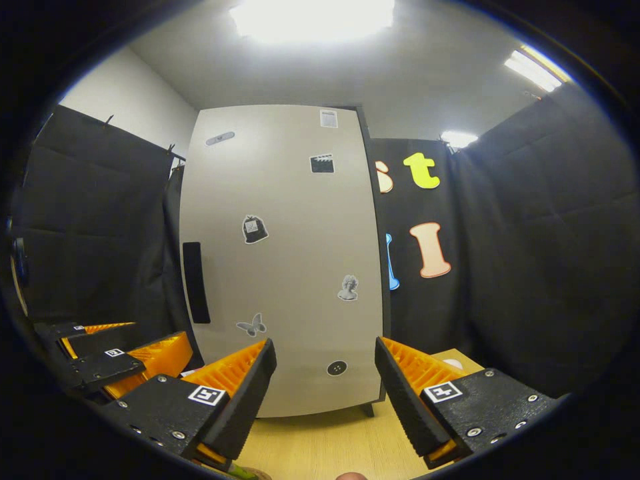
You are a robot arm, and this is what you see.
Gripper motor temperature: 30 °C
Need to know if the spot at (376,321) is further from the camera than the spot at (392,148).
No
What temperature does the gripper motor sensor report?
The gripper motor temperature is 30 °C.
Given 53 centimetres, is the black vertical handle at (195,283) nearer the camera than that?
Yes
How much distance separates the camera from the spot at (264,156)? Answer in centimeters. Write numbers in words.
Thirty-four centimetres
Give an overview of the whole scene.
A tall pale door decorated with black, white and grey stickers stands in the middle, under bright ceiling lights. Dark curtains hang to the left and right, and large colourful letters are fixed to a black surface beside the door. Black and orange gripper parts with square markers reach in from the bottom, above a light wood-coloured surface.
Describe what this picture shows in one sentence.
A wide-angle robot camera view shows black and orange gripper fingers in front of a pale cabinet door with grey stickers on it, with black curtains on both sides.
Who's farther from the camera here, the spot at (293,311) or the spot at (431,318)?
The spot at (431,318)
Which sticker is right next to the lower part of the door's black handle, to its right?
The butterfly sticker
